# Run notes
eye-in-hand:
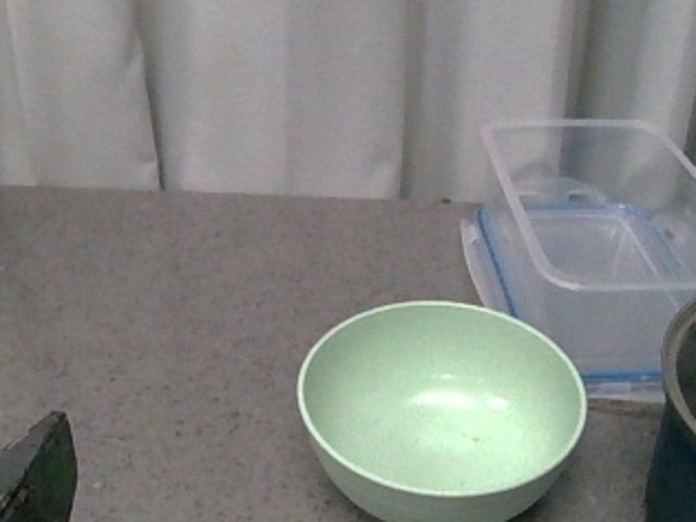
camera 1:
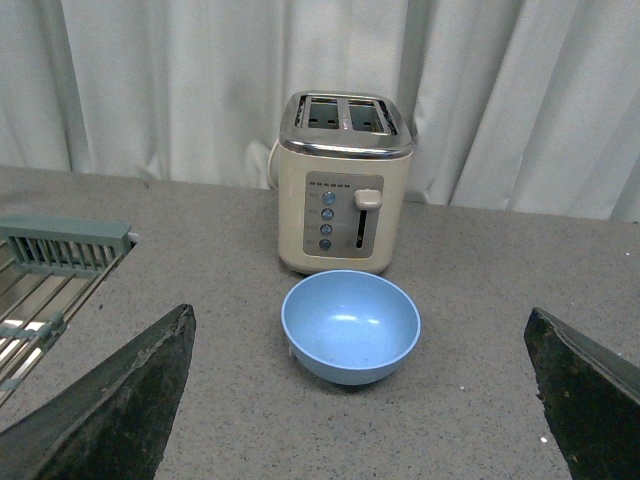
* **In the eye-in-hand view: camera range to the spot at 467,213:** 68.2 cm
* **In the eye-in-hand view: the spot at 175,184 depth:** 71.6 cm
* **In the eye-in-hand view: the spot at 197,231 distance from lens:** 66.0 cm
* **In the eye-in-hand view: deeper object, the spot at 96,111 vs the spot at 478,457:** The spot at 96,111
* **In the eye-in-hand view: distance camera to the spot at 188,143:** 68.9 cm
